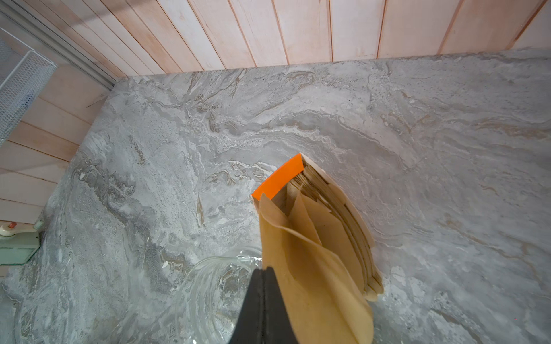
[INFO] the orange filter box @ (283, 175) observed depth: 162 millimeters
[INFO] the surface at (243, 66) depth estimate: 397 millimeters
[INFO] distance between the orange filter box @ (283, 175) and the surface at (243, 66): 317 millimeters
